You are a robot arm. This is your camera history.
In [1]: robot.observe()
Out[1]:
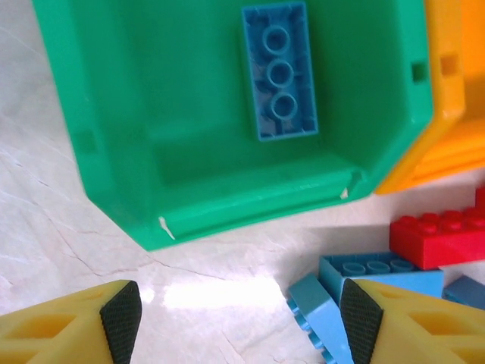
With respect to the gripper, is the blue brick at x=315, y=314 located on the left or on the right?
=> right
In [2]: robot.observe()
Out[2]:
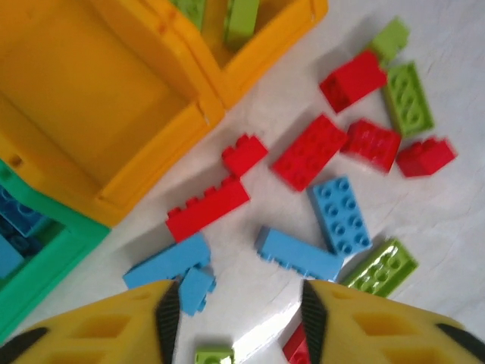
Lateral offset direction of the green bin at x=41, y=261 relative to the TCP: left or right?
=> left
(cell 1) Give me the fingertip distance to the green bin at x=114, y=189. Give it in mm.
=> 52
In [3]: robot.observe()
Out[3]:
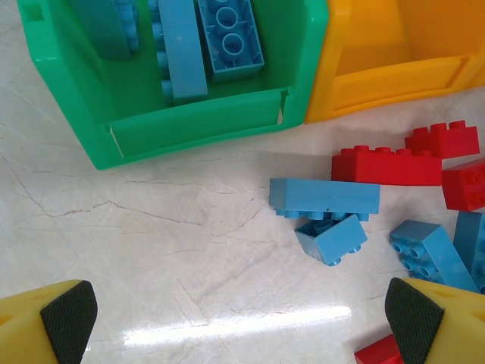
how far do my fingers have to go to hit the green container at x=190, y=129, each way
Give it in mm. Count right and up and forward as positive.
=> [-25, 29, 84]
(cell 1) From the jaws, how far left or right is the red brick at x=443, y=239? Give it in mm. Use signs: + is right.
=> 116
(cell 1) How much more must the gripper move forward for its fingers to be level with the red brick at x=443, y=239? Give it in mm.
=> 68
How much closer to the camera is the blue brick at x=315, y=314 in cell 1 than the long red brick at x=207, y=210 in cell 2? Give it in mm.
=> 54
